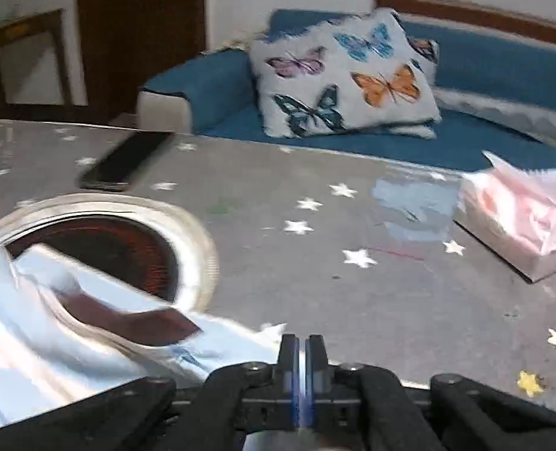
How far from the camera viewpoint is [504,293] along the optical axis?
0.36m

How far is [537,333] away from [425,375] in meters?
0.11

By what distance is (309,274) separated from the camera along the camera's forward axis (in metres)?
0.38

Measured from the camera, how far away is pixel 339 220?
0.45 metres

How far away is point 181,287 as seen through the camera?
37.5cm

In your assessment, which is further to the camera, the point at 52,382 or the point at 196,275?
the point at 196,275

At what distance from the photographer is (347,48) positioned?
150.0 centimetres

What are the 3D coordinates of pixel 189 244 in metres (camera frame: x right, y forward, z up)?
(-0.085, 0.422, -0.018)

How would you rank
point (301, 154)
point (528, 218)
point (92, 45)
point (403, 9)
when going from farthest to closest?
point (92, 45) > point (403, 9) > point (301, 154) > point (528, 218)

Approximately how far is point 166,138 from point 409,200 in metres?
0.35

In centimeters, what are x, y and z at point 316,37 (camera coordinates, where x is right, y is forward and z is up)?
(13.8, 155.1, 70.3)

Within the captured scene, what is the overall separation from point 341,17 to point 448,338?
1719mm

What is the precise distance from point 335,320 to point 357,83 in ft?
4.18

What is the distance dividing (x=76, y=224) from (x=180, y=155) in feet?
0.61

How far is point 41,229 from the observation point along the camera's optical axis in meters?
0.45

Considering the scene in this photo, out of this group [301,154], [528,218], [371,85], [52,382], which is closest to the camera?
[52,382]

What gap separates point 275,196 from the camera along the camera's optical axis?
0.49m

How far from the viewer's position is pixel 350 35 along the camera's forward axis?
59.96 inches

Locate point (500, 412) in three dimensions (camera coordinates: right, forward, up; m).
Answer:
(0.042, 0.072, -0.036)

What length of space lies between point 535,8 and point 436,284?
7.525ft

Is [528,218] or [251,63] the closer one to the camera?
[528,218]

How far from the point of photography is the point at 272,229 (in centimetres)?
44.0

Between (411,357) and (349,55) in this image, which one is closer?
(411,357)
